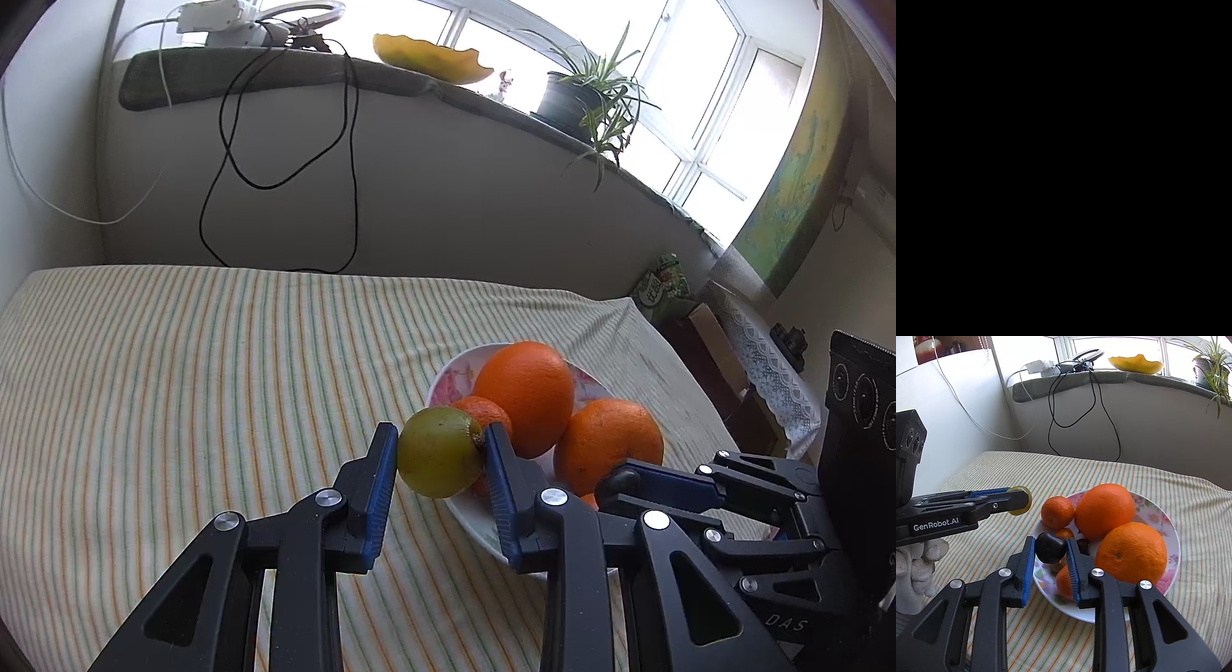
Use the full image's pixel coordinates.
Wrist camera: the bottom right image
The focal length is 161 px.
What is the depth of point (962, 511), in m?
0.10
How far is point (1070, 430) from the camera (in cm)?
52.4
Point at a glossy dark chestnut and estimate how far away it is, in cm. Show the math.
Location: (1050, 551)
Opposite edges: (1043, 563), (1055, 535)
Size in pixels = √((1055 - 1043)² + (563 - 535)²) = 30 px
Actual size ≈ 2.3 cm
Depth = focal length · actual size / size in pixels = 161 · 2.3 / 30 = 12.3 cm
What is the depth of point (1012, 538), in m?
0.24
